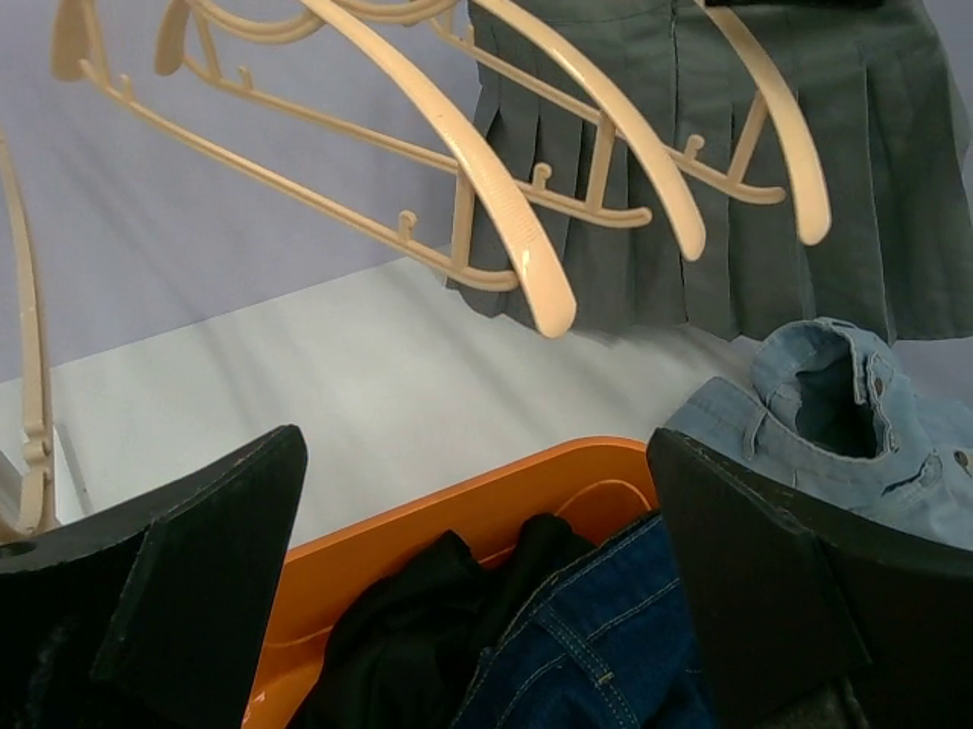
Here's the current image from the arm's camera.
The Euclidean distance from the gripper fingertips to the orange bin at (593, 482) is 325 millimetres.
